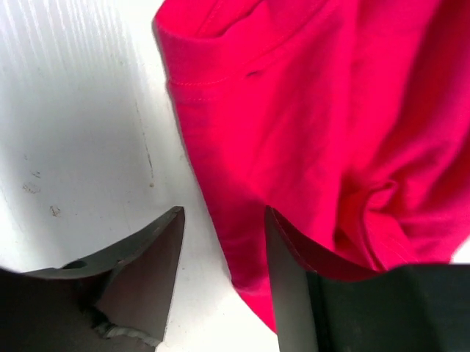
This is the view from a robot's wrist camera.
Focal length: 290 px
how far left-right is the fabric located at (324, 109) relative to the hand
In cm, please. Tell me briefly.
For the fabric: 4.6 cm right.
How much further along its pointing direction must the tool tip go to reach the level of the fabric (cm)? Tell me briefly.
Approximately 2.3 cm.
